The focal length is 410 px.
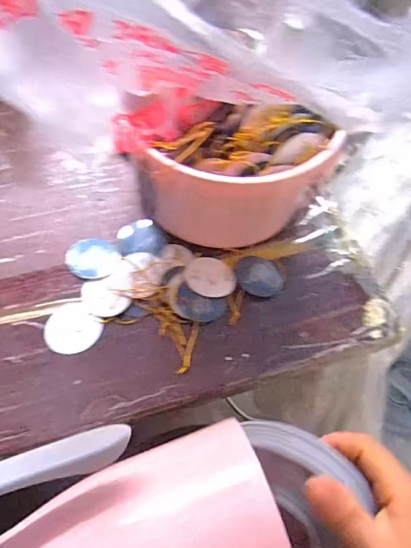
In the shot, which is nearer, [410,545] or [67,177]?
[410,545]

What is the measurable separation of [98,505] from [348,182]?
0.475 meters

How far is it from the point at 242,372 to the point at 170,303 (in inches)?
3.85

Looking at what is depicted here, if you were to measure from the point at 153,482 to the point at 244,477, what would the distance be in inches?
2.57

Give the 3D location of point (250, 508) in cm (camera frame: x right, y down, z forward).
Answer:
(2.9, 14.9, 26.2)

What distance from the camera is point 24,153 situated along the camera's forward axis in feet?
1.660

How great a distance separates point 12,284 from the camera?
16.76 inches

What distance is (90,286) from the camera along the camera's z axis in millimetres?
427

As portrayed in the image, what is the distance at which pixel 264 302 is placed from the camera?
1.430 feet

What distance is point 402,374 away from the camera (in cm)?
66.4

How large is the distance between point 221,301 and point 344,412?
23.1cm

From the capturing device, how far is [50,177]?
1.610 feet

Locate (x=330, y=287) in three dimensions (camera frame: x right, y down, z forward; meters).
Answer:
(0.138, 0.015, 0.456)

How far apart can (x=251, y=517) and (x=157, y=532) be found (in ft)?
0.213

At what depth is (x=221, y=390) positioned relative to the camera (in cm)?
39.2

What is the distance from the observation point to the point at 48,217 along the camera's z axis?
46.6 centimetres

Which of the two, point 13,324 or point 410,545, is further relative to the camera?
point 13,324

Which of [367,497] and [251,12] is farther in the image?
[251,12]

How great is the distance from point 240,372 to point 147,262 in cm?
14.9

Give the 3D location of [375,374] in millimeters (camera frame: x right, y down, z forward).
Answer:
(213, 126, 520)

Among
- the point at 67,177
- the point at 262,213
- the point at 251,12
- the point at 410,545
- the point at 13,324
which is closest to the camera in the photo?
the point at 410,545

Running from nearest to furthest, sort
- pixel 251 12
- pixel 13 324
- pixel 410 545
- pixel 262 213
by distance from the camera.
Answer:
1. pixel 410 545
2. pixel 251 12
3. pixel 13 324
4. pixel 262 213

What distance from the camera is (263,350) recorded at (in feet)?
1.361
